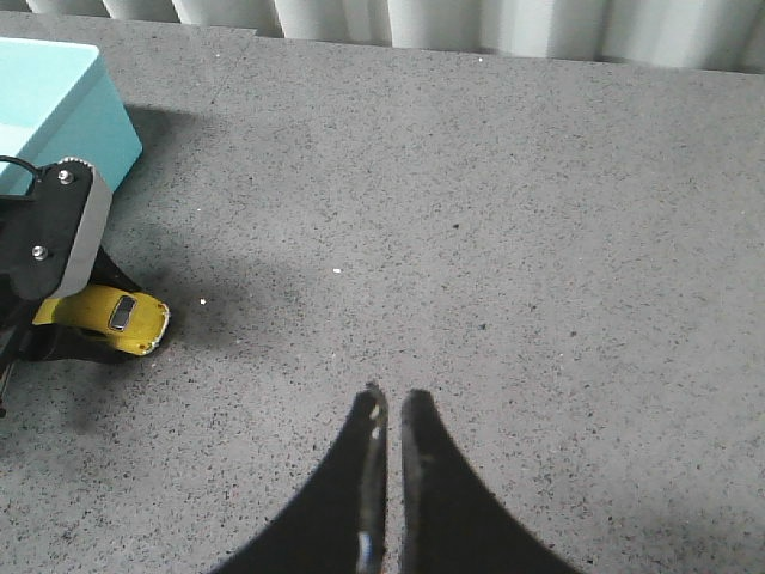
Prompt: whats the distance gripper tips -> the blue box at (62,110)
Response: Distance is 42.8 centimeters.

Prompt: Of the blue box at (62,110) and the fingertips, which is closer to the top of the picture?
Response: The blue box at (62,110) is nearer the top of the picture than the fingertips.

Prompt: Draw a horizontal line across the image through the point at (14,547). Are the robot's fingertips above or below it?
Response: In the image, the robot's fingertips are above the point at (14,547).

